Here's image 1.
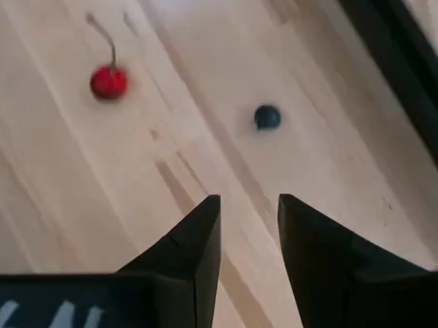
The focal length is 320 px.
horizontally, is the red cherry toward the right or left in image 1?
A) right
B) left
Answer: B
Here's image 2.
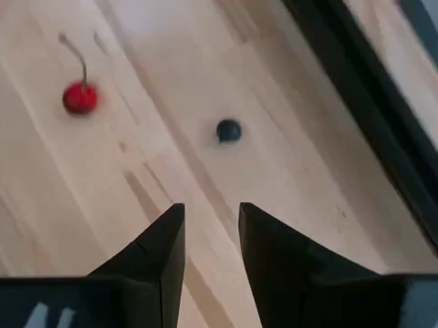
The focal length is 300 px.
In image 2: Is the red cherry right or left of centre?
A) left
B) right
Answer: A
